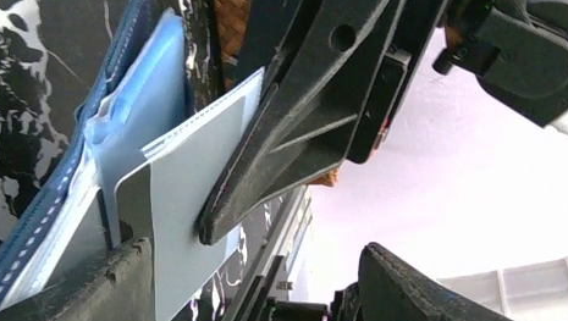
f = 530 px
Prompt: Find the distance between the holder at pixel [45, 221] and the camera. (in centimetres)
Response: Close to 11.7 cm.

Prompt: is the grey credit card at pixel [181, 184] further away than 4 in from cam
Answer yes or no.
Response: Yes.

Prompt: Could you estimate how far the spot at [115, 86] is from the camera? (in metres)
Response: The depth is 0.142 m.

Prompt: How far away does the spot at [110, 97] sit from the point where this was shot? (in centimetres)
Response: It's about 13.7 cm away.

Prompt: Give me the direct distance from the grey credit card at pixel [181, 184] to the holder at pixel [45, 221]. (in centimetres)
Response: Just about 4.5 cm.

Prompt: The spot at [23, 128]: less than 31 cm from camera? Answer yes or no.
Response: Yes.

